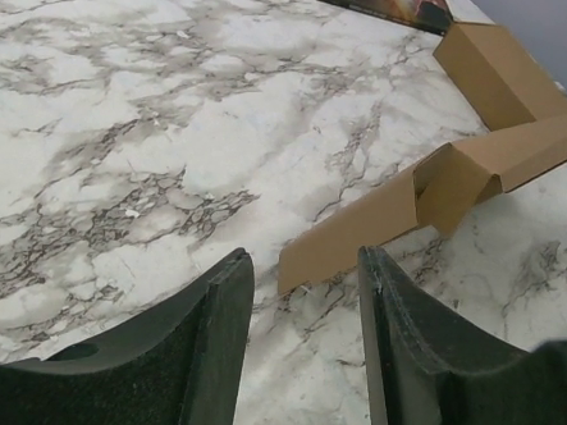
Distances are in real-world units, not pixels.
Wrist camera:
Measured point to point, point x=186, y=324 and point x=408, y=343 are 39 millimetres apart.
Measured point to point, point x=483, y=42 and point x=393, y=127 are 179 millimetres apart.
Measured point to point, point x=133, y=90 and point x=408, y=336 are 369 millimetres apart.
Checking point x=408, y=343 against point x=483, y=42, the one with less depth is point x=408, y=343.
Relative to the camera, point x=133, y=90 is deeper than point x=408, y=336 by 322 millimetres.
